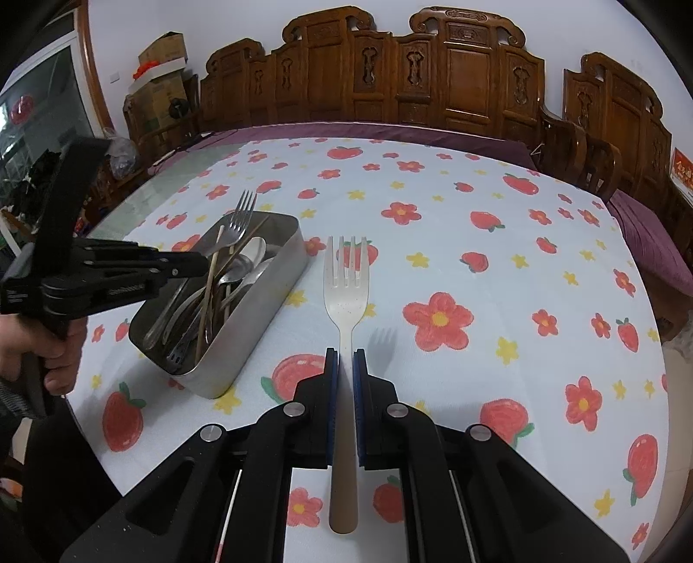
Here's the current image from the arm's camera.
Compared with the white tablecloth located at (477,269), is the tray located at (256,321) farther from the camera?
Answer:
no
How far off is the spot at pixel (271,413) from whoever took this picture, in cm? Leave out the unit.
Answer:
7.6
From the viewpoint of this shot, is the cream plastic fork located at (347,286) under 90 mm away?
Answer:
no
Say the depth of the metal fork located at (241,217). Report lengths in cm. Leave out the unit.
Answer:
23.9
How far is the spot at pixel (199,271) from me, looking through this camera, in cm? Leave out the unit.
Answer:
20.6
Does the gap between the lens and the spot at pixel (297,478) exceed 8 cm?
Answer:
yes
